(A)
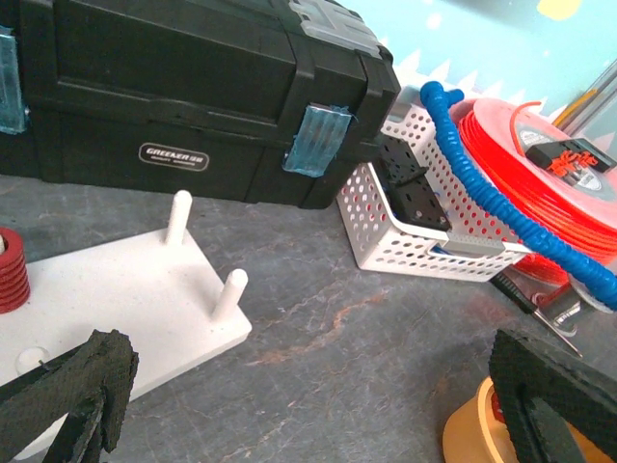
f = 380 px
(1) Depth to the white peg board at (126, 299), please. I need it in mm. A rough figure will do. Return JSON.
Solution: {"value_mm": 277}
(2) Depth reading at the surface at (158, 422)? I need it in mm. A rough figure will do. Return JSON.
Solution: {"value_mm": 243}
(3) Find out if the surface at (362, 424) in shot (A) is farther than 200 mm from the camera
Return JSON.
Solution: {"value": true}
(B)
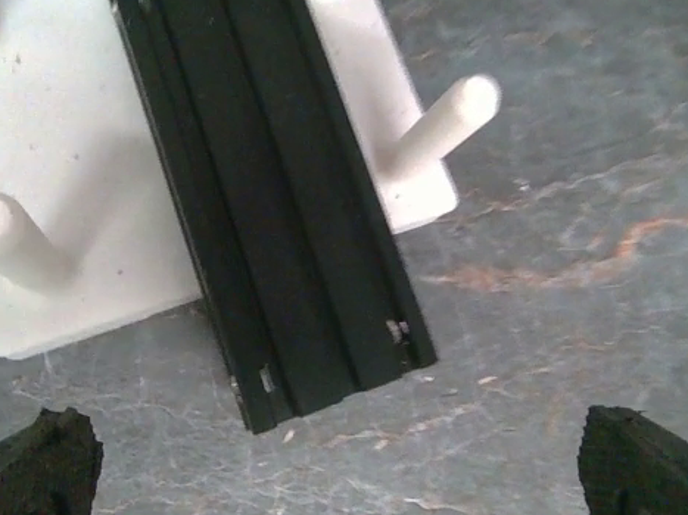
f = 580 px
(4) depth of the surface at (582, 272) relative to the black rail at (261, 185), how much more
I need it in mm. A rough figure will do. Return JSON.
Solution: {"value_mm": 63}
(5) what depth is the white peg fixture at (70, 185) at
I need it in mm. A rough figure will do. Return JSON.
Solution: {"value_mm": 174}
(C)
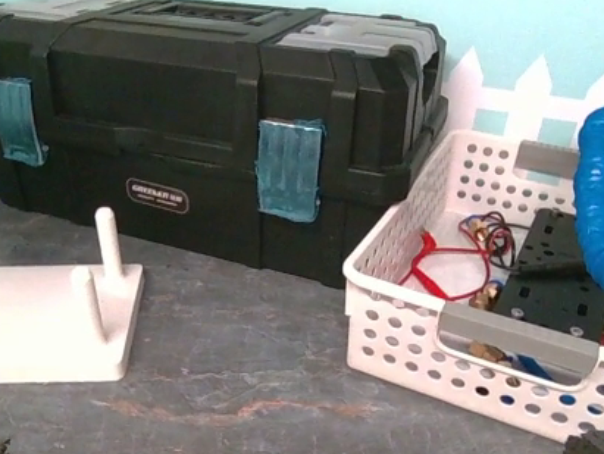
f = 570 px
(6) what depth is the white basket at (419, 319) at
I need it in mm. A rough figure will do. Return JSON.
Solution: {"value_mm": 328}
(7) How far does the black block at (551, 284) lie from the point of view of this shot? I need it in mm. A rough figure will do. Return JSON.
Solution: {"value_mm": 423}
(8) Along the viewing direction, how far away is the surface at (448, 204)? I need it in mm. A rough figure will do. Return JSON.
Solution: {"value_mm": 577}
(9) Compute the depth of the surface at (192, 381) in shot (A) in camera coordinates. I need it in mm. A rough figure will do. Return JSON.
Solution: {"value_mm": 268}
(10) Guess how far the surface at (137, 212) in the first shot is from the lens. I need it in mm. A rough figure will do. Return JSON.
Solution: {"value_mm": 353}
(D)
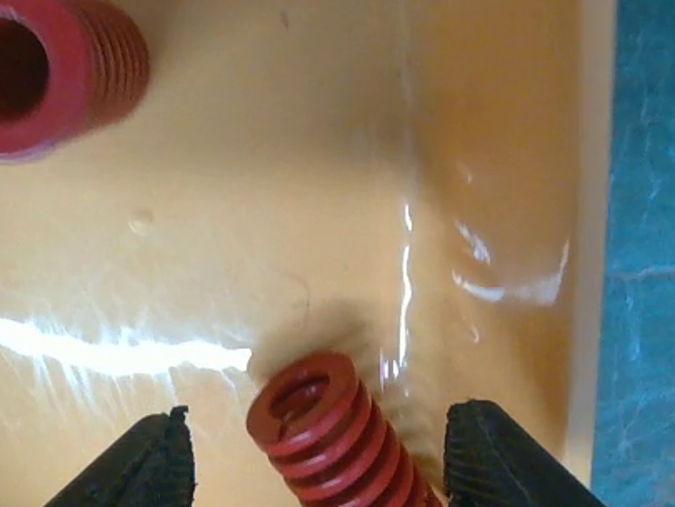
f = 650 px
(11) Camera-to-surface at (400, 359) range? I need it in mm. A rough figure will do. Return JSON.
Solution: {"value_mm": 177}
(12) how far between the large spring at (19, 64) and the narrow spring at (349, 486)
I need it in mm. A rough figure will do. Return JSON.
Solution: {"value_mm": 114}
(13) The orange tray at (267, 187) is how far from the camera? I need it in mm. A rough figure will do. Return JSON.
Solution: {"value_mm": 158}
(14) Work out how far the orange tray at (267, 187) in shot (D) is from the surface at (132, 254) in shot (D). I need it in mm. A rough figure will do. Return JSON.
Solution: {"value_mm": 38}
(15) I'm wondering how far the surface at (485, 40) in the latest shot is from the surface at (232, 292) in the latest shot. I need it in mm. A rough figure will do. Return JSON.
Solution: {"value_mm": 85}
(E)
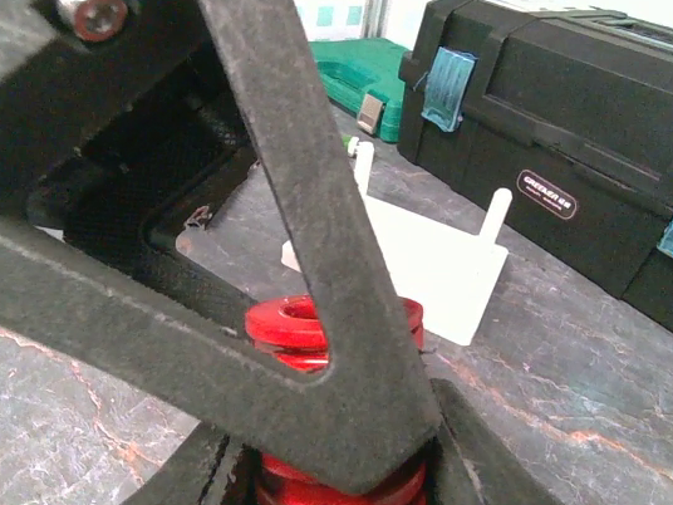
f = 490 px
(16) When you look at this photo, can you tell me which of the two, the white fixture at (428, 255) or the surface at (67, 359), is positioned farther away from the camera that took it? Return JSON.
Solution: {"value": "white fixture at (428, 255)"}
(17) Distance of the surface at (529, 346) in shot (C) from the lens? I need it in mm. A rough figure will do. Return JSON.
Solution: {"value_mm": 293}
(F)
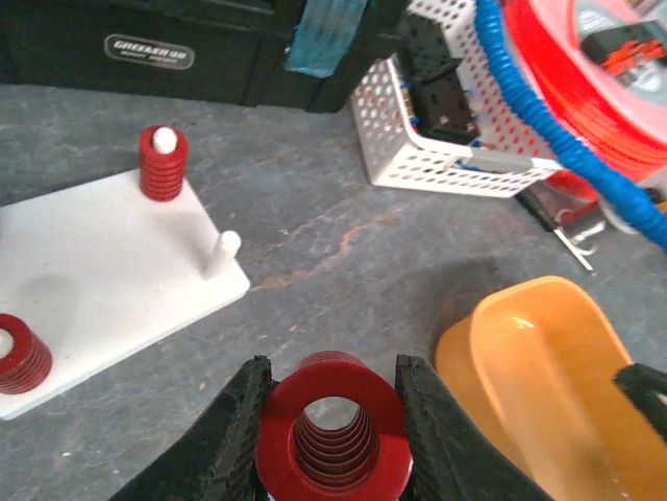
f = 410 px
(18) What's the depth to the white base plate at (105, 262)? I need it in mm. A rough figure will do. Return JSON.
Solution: {"value_mm": 267}
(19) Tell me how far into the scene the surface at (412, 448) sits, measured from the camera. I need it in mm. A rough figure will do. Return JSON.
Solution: {"value_mm": 76}
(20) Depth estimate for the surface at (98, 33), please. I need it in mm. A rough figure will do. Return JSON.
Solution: {"value_mm": 280}
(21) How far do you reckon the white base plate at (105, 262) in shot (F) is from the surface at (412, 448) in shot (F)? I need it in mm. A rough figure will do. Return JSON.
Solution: {"value_mm": 257}
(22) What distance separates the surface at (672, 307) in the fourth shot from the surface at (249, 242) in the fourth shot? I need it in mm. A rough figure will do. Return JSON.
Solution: {"value_mm": 117}
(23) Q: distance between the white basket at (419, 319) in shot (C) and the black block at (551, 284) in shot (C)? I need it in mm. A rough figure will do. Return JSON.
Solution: {"value_mm": 149}
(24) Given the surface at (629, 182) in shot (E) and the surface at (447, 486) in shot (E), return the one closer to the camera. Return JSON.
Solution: {"value": "surface at (447, 486) in shot (E)"}
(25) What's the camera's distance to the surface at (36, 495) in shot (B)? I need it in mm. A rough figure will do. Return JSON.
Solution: {"value_mm": 71}
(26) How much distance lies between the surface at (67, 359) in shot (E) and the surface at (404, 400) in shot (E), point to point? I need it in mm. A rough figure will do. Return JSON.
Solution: {"value_mm": 285}
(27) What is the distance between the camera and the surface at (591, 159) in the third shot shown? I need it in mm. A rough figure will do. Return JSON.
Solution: {"value_mm": 403}
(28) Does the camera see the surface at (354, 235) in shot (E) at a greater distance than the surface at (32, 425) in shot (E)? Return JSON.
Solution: {"value": false}
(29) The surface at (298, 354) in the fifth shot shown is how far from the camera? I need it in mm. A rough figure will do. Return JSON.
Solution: {"value_mm": 79}
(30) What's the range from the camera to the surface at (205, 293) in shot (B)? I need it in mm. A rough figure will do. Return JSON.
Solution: {"value_mm": 169}
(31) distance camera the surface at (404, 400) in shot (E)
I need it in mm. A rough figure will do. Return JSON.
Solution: {"value_mm": 66}
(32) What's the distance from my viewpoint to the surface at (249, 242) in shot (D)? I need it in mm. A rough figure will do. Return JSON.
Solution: {"value_mm": 162}
